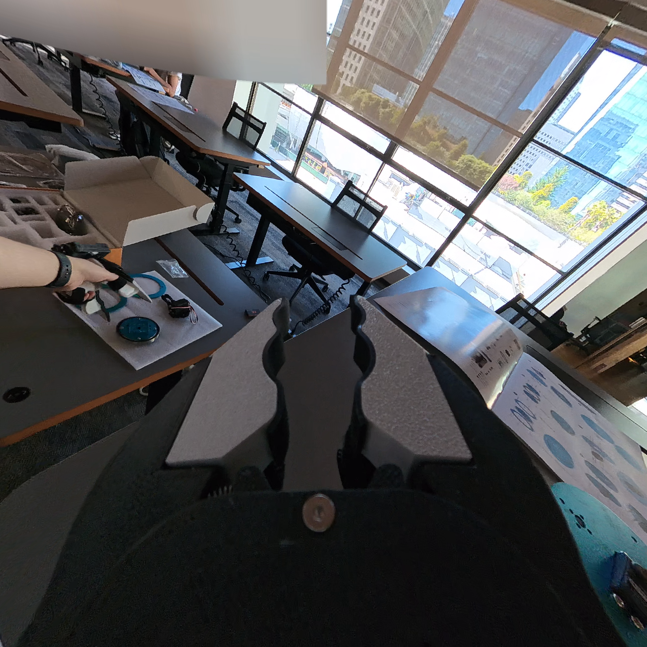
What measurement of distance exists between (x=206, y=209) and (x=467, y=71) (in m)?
3.336

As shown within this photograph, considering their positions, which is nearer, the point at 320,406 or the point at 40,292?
the point at 320,406

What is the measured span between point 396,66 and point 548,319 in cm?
315.4

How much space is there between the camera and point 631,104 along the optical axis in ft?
7.419

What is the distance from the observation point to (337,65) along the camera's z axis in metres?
3.335

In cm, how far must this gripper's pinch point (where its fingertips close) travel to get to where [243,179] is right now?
201.4

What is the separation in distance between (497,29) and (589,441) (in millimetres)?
3813

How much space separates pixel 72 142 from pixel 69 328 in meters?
3.332

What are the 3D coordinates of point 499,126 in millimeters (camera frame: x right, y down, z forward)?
(1778, -1981, 2735)

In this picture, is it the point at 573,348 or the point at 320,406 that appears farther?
the point at 573,348

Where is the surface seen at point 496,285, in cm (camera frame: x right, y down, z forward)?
(204.7, -45.1, 320.4)

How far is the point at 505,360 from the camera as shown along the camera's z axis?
43.2cm

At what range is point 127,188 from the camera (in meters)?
0.976

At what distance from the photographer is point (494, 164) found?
9.355 ft

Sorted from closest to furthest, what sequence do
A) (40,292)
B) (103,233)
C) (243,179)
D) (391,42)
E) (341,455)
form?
(341,455) → (40,292) → (103,233) → (243,179) → (391,42)

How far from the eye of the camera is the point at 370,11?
2985 mm

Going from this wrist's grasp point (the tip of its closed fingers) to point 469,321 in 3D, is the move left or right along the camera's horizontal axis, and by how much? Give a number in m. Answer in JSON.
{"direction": "right", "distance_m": 0.256}

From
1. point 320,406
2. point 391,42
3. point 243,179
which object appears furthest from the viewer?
point 391,42

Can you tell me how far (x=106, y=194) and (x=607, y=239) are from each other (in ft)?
12.539

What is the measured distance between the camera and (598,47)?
2.217 m

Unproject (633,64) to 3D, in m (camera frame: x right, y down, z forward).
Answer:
(2.500, -2.087, 2.190)

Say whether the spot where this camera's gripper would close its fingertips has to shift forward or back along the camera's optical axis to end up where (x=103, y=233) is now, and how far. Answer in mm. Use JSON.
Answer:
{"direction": "forward", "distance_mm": 680}

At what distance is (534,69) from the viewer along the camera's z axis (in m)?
2.483

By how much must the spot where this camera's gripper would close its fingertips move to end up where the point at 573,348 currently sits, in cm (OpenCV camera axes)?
(282.7, 29.7, 291.6)

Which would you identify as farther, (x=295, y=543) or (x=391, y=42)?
(x=391, y=42)

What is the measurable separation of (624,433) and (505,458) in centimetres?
63.0

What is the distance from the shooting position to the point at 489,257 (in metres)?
3.156
